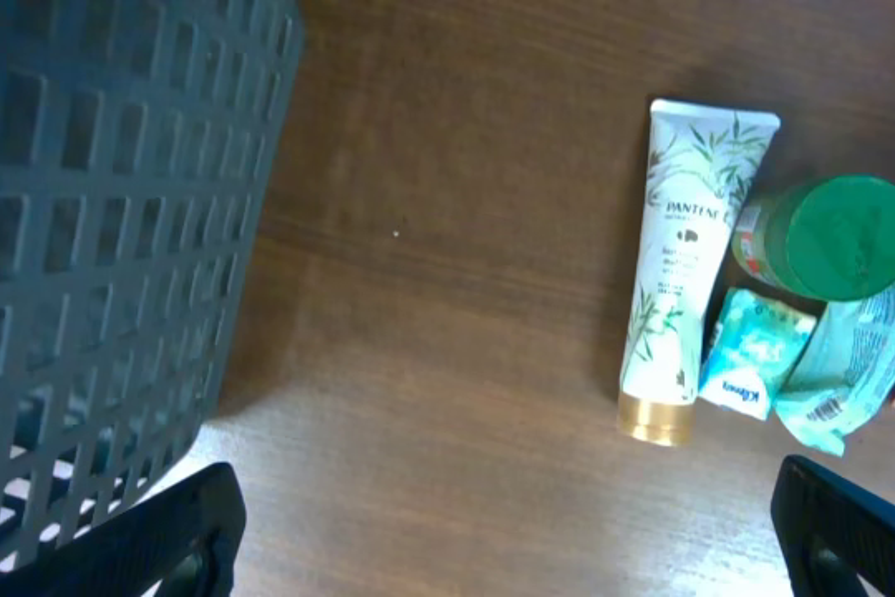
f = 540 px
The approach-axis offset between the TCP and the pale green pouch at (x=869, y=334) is 21.6 cm.
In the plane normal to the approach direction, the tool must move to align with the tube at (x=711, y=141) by 12.1 cm right and 1.5 cm up.
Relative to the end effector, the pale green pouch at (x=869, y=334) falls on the right.
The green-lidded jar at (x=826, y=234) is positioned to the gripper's right.
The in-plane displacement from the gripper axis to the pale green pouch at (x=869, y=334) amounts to 22.0 cm right and 9.1 cm down.
